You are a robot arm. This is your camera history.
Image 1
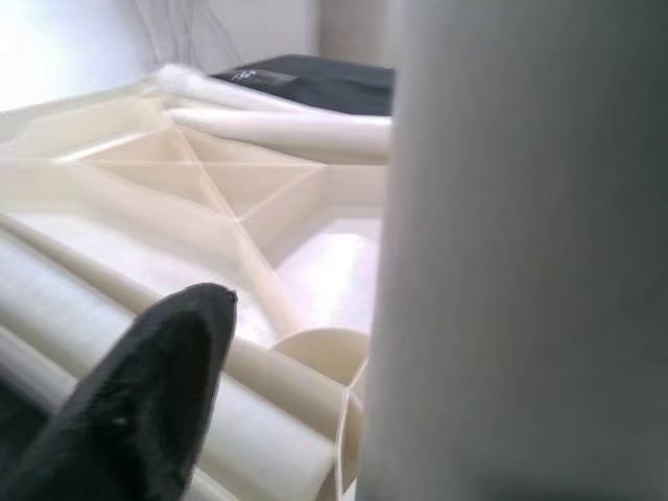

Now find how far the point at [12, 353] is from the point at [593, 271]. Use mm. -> 150
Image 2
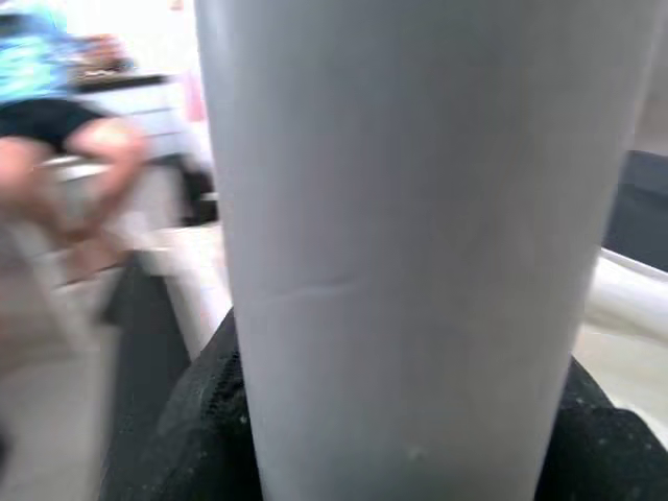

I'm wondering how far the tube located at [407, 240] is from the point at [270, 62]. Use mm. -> 25
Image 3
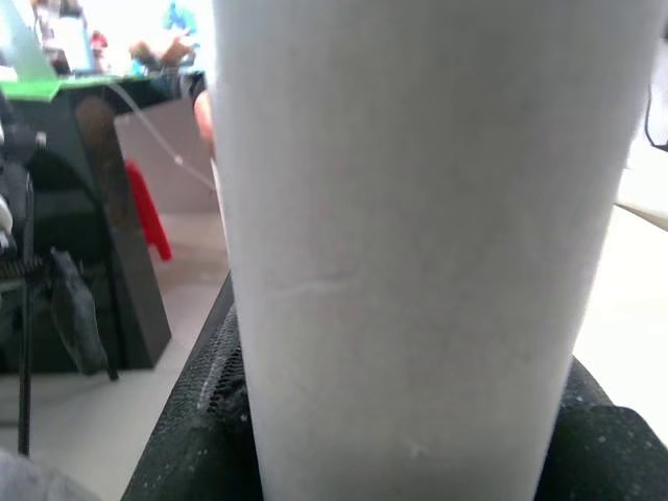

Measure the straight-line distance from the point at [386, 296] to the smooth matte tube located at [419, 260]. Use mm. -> 6
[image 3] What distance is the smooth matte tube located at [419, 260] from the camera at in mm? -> 48
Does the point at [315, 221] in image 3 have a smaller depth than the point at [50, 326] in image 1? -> yes
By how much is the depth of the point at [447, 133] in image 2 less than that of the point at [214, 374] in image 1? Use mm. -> 34
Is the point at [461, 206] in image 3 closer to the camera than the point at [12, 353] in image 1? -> yes
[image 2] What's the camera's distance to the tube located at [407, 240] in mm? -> 49
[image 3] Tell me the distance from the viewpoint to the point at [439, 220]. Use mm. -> 46
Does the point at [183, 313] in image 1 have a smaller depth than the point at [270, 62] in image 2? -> no
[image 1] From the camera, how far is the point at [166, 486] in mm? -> 63
